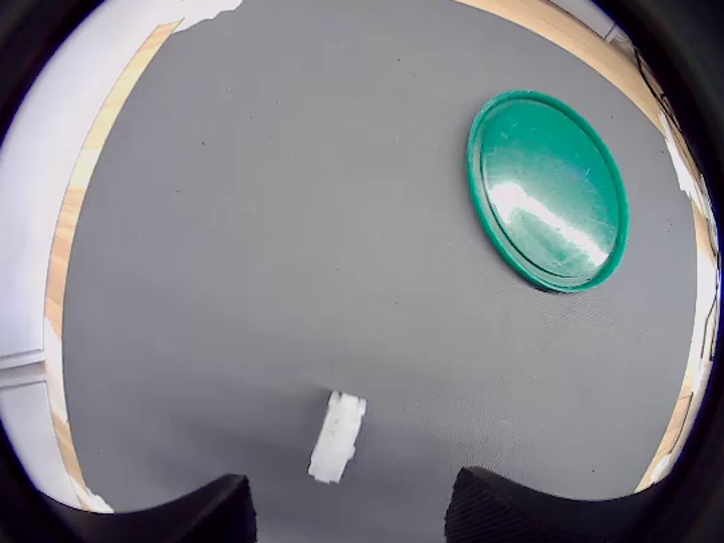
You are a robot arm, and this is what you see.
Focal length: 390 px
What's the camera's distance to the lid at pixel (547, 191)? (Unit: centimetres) 12.4 cm.
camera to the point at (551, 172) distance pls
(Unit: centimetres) 12.5 cm.
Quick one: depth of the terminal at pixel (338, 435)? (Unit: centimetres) 10.1 cm.
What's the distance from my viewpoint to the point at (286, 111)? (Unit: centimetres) 13.3 cm.
